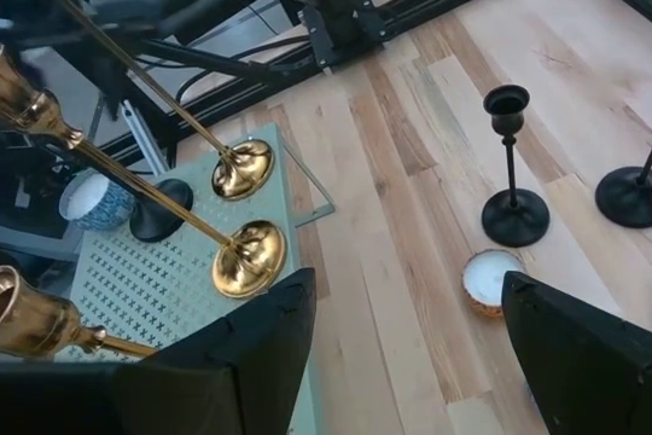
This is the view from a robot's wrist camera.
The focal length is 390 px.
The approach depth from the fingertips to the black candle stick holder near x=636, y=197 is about 10.3 inches.
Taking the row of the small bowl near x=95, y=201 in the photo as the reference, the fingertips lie below it.
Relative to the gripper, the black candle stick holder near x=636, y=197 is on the right.
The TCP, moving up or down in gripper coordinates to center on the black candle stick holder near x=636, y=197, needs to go 2.2 inches down.
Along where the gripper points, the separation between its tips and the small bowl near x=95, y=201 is 10.0 inches.
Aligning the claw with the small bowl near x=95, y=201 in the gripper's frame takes 10.8 inches to the left and 2.2 inches down.
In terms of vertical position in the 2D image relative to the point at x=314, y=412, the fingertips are further up.
